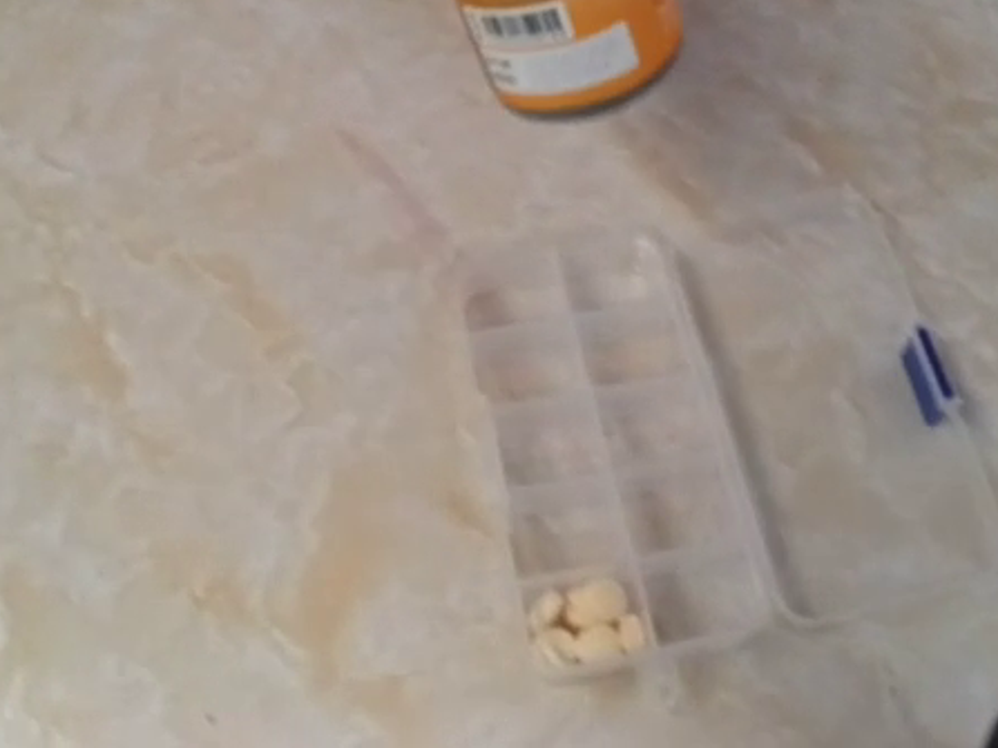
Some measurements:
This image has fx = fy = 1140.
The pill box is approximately 0.13 metres in width.
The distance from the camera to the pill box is 0.33 metres.
